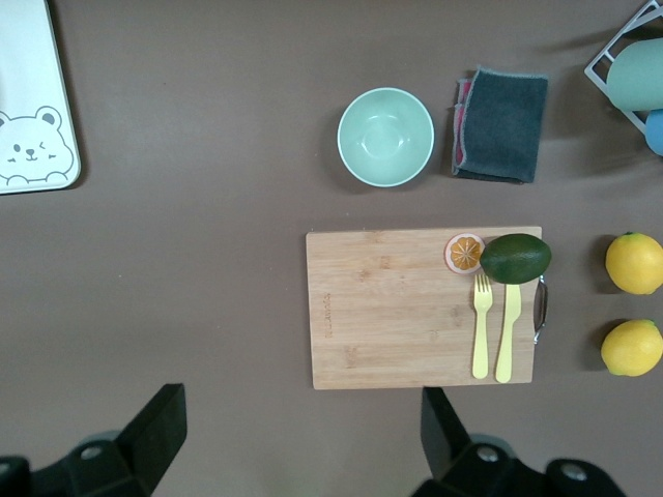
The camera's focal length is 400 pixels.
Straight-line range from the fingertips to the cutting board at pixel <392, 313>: 17 inches.
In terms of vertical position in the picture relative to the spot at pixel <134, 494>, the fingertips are further up.
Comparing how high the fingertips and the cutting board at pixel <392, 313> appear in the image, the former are lower.
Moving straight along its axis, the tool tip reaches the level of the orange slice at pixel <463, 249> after 16 inches.
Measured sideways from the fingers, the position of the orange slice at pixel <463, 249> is 8 inches to the right.
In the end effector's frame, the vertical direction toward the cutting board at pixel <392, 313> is down.
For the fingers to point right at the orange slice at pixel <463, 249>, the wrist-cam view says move up.
